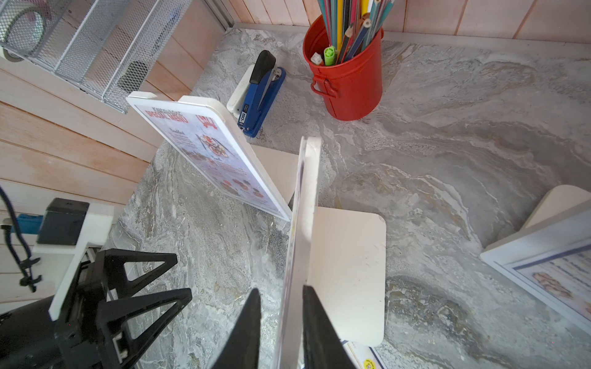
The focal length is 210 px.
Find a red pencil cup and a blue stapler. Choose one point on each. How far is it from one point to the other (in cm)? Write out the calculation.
Red pencil cup: pixel (347, 83), depth ≈ 26.9 cm
Blue stapler: pixel (267, 74), depth ≈ 41.0 cm
Gap in the image plane ≈ 14.0 cm
Depth gap = 41.0 - 26.9 = 14.1 cm
Distance = sqrt(gap in the image plane^2 + depth gap^2) = sqrt(14.0^2 + 14.1^2) = 19.9 cm
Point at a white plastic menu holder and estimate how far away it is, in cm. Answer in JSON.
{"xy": [194, 122], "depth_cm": 20.4}
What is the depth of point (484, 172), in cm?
24.8
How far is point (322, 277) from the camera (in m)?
0.296
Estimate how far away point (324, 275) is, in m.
0.295
